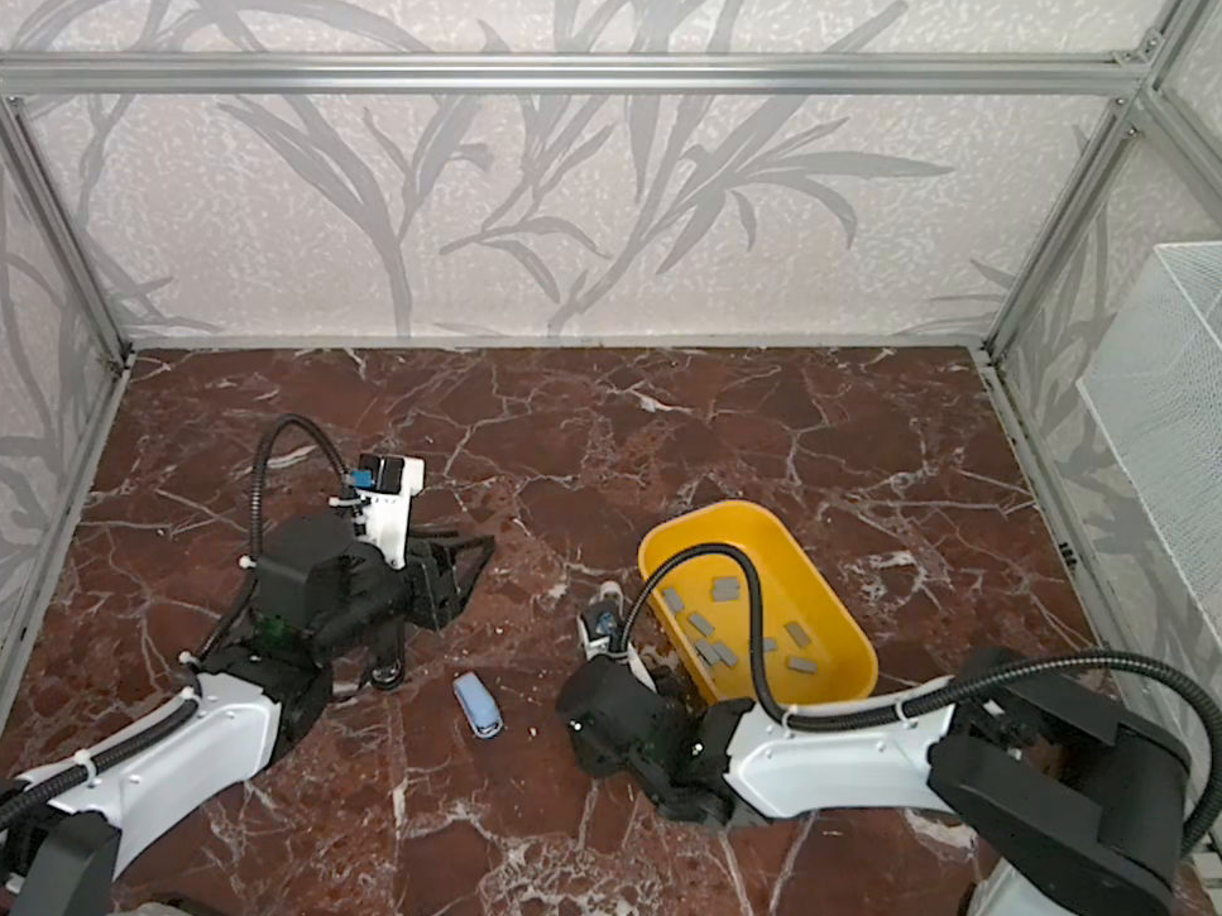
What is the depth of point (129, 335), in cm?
125.7
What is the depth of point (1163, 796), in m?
0.47
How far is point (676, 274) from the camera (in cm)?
121.1
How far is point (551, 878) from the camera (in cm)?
82.3
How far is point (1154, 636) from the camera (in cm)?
100.4
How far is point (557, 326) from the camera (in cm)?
127.3
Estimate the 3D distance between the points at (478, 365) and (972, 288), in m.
0.66
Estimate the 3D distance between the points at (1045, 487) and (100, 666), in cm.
110.1
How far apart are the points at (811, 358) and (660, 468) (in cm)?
28.0
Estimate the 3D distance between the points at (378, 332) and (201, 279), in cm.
23.6
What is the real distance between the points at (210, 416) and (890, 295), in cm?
89.9
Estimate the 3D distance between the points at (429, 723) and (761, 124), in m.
0.73
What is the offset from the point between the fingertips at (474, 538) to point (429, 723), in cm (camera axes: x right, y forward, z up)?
-4.8, 6.3, -18.9
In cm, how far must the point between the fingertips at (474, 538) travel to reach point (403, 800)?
25.5
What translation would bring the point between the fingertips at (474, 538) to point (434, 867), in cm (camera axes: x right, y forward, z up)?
-3.5, -2.1, -29.0
